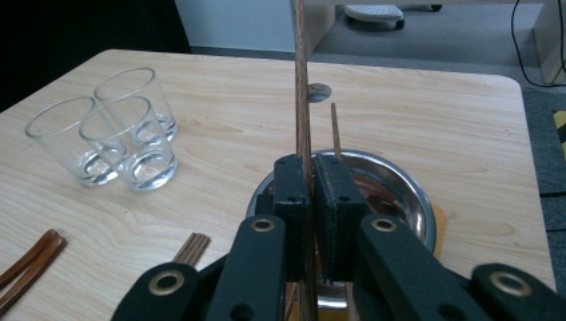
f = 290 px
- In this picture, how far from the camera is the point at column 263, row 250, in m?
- ~0.061 m.
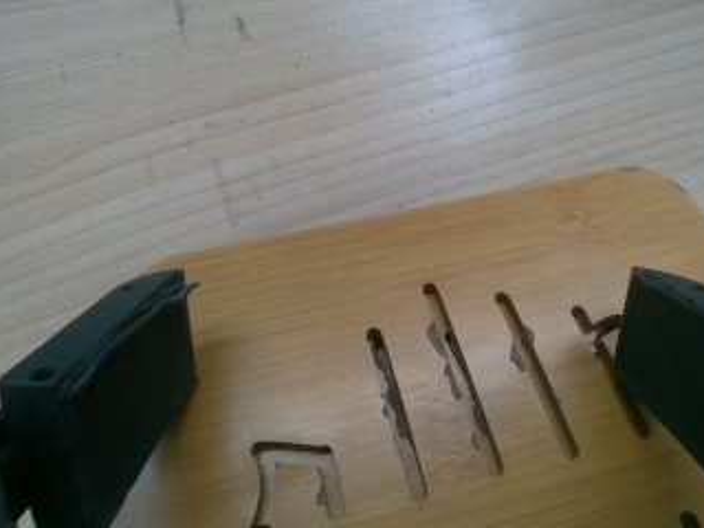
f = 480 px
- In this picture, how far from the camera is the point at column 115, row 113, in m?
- ~0.151 m.
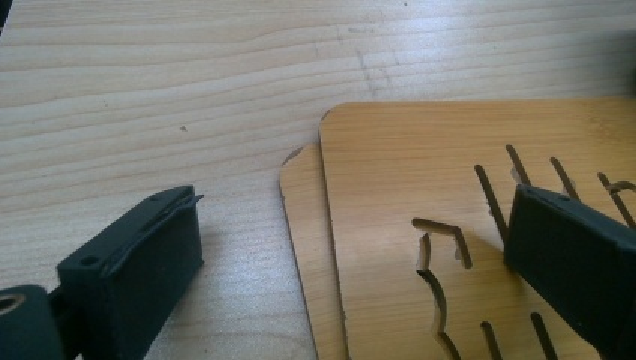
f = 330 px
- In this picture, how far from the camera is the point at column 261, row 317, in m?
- ~0.093 m.
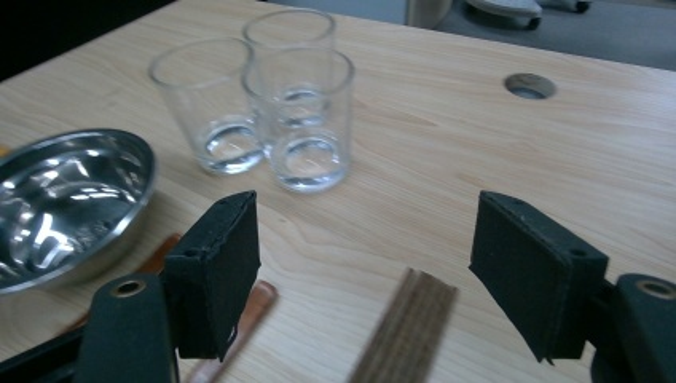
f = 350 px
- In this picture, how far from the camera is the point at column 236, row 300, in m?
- ~0.080 m.
